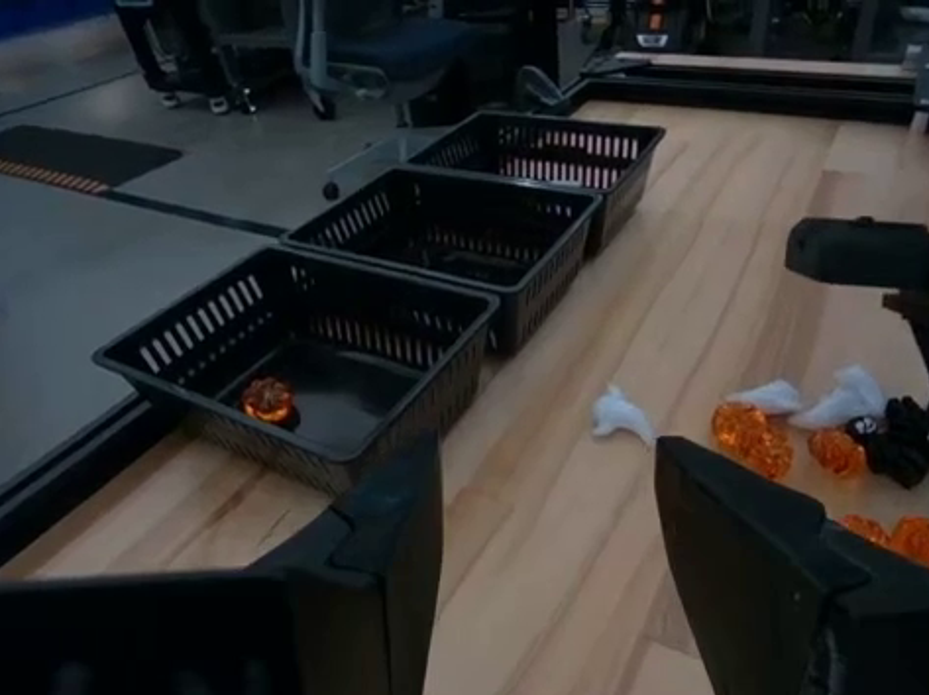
For the next grasp on the dark bin at [586, 156], shift left or shift right? Answer: Right
For the next grasp on the white ghost at [617, 415], shift left or shift right? Answer: Right
For the next grasp on the black basket at [368, 334], shift left or shift right? Answer: Left
Which direction along the image's vertical axis must the gripper shift to point at the dark bin at [586, 156]? Answer: Up
Would the gripper still be short of the dark bin at [586, 156] after advancing 300 mm in the direction it points? Answer yes or no. Answer: Yes
